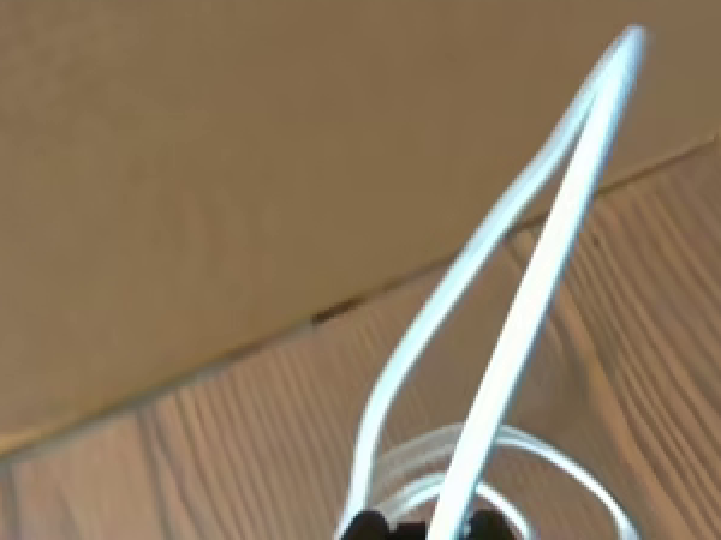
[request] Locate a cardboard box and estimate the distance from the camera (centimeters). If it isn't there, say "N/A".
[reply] (x=138, y=90), 24.6 cm
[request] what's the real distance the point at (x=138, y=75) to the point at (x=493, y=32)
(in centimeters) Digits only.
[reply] 12.0
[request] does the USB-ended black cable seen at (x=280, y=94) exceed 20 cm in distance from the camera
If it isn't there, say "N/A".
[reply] N/A
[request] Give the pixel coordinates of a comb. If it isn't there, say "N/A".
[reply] N/A
